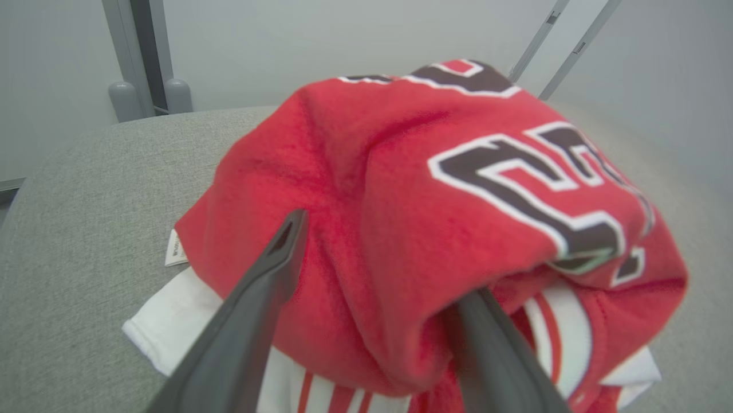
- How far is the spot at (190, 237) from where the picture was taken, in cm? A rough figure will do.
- 14 cm
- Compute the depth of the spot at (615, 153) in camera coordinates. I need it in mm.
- 460 mm
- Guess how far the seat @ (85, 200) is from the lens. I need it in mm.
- 177 mm
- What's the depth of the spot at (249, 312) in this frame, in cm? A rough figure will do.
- 7 cm
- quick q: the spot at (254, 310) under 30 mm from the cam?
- no
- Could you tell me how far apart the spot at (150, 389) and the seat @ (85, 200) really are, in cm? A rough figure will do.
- 14 cm
